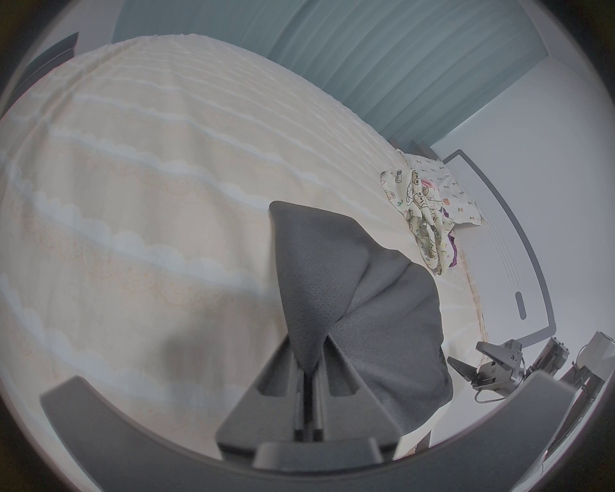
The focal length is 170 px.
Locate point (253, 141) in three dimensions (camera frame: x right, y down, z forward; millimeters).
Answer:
(-66, -132, 182)

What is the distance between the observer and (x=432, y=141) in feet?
4.18

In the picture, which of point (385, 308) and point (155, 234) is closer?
point (155, 234)

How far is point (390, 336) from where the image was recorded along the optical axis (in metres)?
0.15

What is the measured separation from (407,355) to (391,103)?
1682mm

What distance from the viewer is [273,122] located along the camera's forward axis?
0.23 m

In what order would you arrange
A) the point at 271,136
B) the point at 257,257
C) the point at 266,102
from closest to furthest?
the point at 257,257 → the point at 271,136 → the point at 266,102

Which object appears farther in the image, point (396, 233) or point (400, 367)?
point (396, 233)

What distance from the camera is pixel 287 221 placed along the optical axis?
0.13 meters

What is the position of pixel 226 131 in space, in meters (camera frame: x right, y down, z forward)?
(-0.096, -0.139, 0.164)

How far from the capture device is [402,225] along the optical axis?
350mm

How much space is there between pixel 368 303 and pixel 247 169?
182 mm

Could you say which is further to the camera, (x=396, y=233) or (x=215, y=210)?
(x=396, y=233)

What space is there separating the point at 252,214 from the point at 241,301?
7.3cm

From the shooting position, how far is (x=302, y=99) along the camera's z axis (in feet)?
1.32

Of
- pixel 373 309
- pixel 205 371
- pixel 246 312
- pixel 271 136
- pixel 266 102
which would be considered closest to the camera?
pixel 205 371

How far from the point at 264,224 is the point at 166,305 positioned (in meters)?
0.10

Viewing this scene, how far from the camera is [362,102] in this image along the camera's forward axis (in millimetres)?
1044

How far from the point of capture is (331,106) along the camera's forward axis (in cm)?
59.5

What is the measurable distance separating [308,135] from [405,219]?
0.30 metres

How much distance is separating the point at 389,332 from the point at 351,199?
7.67 inches

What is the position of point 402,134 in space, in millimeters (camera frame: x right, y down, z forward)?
(922, -1079, 1284)

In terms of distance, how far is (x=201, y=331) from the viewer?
0.268 ft
